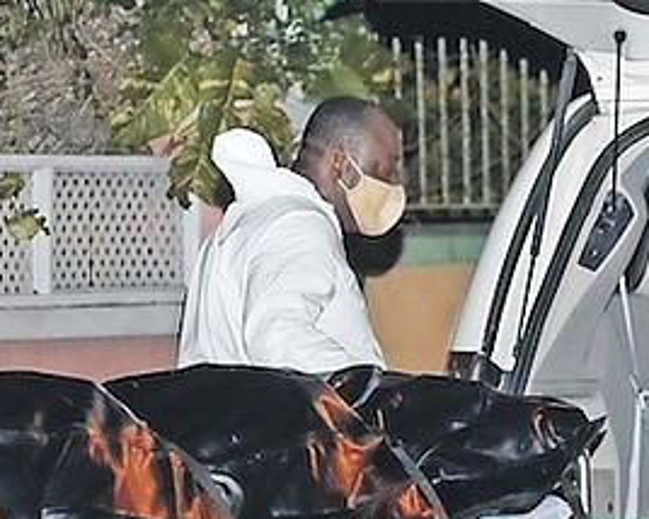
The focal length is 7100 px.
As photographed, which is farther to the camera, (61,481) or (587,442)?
(587,442)

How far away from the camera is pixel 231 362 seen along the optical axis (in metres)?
15.8

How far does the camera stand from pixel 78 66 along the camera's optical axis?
2553 centimetres

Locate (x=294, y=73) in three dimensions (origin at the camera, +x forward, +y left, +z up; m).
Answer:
(24.86, 0.11, 0.65)

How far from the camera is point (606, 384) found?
59.2ft

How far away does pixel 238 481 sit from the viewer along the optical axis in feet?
44.2

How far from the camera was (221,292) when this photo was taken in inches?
619

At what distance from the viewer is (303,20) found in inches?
986

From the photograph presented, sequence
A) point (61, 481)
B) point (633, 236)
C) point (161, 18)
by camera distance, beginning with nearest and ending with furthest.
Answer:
point (61, 481) < point (633, 236) < point (161, 18)

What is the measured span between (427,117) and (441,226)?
48 cm

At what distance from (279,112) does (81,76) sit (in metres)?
1.46

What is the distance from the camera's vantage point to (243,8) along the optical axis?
81.3ft

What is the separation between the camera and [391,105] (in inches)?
1014

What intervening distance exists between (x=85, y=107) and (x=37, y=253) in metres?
1.64

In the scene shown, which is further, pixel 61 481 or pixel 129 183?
pixel 129 183

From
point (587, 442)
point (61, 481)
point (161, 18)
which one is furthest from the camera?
point (161, 18)

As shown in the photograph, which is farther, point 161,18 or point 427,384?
point 161,18

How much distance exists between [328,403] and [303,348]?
109 centimetres

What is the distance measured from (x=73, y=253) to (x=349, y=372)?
31.8 ft

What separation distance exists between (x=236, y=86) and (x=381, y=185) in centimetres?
852

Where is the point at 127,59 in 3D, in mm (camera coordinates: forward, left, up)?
(25164, 698, 707)

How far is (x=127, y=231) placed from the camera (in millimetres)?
24875

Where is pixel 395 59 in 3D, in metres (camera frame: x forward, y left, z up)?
(25.48, -0.26, 0.72)
